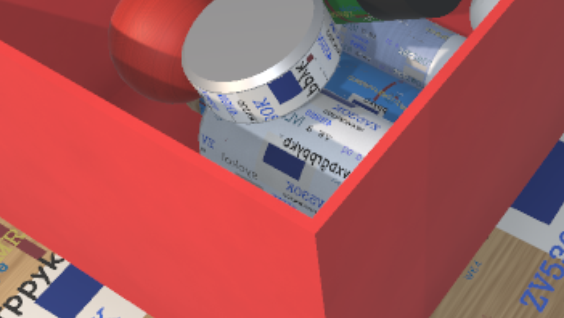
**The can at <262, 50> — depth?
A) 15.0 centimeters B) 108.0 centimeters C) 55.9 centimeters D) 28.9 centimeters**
C

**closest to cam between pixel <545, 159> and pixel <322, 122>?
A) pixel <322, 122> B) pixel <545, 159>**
A

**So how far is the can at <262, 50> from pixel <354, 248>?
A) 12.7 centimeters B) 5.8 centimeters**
A

